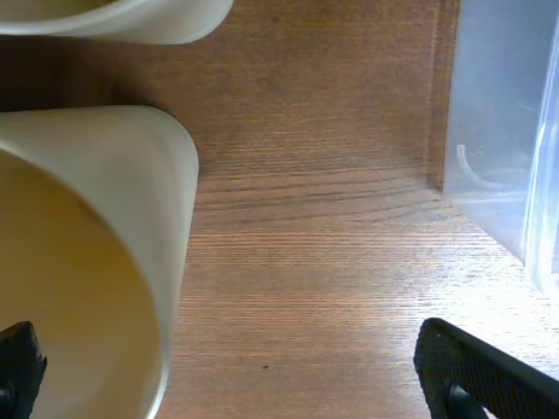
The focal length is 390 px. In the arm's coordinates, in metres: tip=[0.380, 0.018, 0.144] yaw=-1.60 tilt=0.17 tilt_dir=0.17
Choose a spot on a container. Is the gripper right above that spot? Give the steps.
Container: at (530, 169)
Where the gripper would land: (239, 186)
Gap right in the picture ≈ 0.106 m
Gap up in the picture ≈ 0.033 m
Picture right, in the arm's axes = (cos(yaw), sin(yaw)) = (cos(-1.60), sin(-1.60)) = (-0.029, -1.000)
Picture up, in the arm's axes = (-sin(yaw), cos(yaw)) = (1.000, -0.029)
Move = gap right × picture right + gap up × picture up = 0.106 × (-0.029, -1.000) + 0.033 × (1.000, -0.029) = (0.030, -0.107) m
Goal = tip + move = (0.380, 0.018) + (0.030, -0.107) = (0.410, -0.089) m
Distance to move = √(0.030² + (-0.107)²) = 0.111 m
Lined up (within 0.02 m)? 0.111 ≥ 0.02, so no
